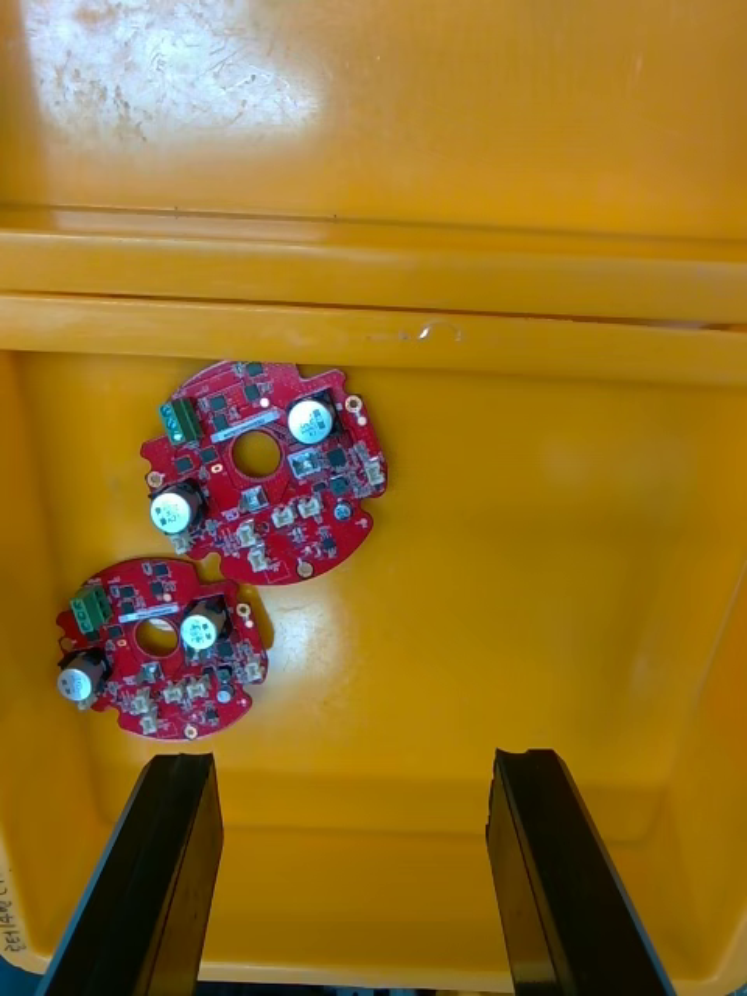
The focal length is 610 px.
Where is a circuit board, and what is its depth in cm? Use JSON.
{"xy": [327, 447], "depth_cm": 23.3}
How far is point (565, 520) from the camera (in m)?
0.255
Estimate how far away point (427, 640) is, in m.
0.280
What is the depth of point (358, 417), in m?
0.231
